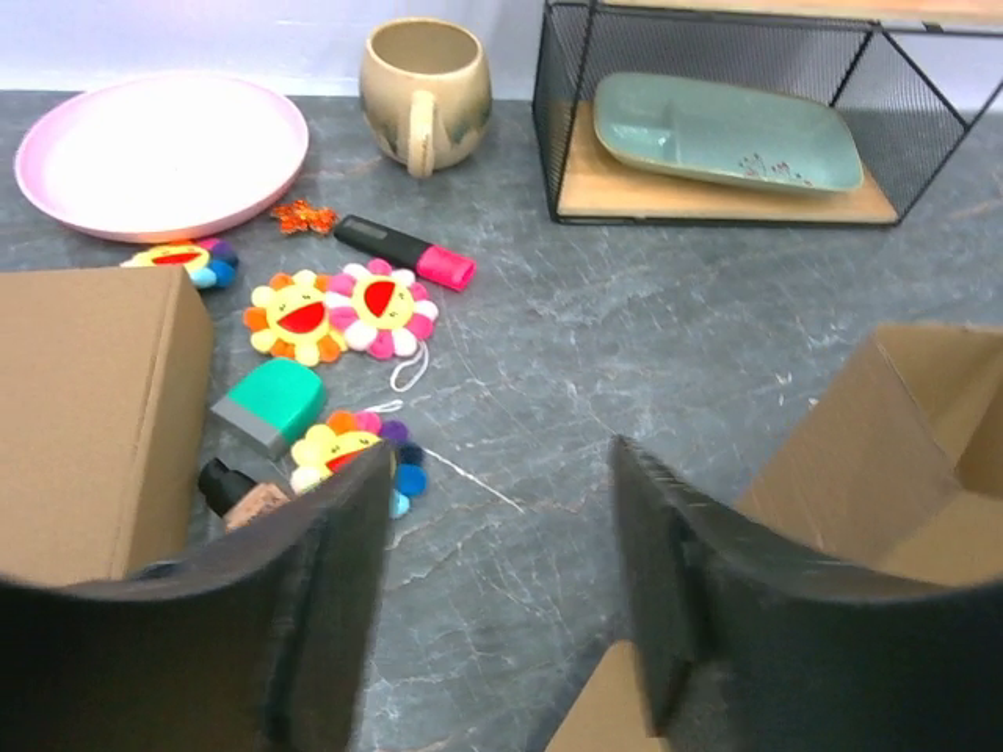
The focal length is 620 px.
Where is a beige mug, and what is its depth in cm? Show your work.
Location: (427, 79)
Edges: (361, 97), (491, 97)
Size in pixels = 491 − 361 = 130 px
True size ≈ 9.7 cm
Distance = focal length × true size ÷ size in pixels = 620 × 9.7 ÷ 130 = 46.3 cm
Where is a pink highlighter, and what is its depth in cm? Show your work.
Location: (436, 265)
Edges: (337, 225), (471, 278)
Size in pixels = √((471 − 337)² + (278 − 225)²) = 144 px
True size ≈ 10.6 cm
Distance = focal length × true size ÷ size in pixels = 620 × 10.6 ÷ 144 = 45.6 cm
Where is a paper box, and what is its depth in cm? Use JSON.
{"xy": [105, 345], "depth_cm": 30.2}
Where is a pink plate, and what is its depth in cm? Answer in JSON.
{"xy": [162, 157], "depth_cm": 47.7}
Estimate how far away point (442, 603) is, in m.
0.30
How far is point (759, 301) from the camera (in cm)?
44.9
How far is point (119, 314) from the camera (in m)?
0.31
